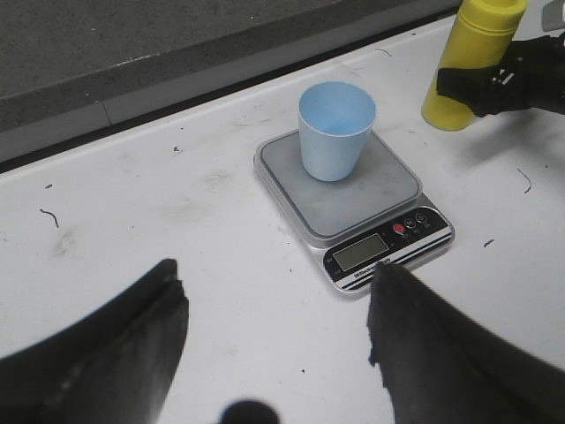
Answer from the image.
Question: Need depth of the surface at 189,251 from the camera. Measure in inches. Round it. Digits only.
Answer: 18

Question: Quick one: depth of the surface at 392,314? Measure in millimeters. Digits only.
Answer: 103

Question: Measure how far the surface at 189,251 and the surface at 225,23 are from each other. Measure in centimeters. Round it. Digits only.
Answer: 28

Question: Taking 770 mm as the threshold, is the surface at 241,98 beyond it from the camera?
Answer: nope

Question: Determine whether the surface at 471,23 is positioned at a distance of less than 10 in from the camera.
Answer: nope

